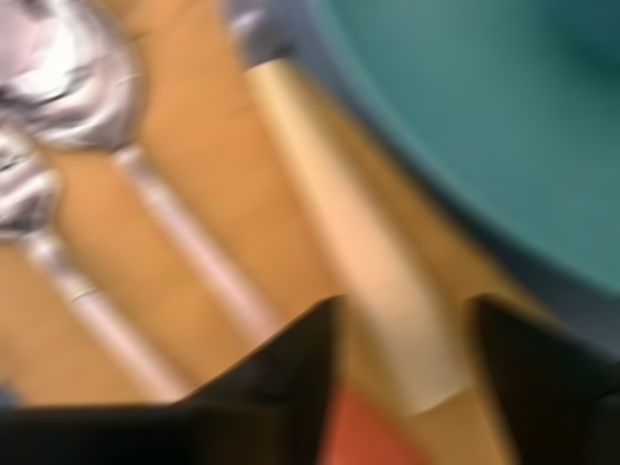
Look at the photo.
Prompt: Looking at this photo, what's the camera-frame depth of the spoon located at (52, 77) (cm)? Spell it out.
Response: twelve centimetres

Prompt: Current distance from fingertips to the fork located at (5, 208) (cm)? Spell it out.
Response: eleven centimetres

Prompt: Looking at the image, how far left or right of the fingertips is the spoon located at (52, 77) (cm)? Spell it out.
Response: ten centimetres to the left

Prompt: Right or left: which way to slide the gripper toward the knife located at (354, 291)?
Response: left

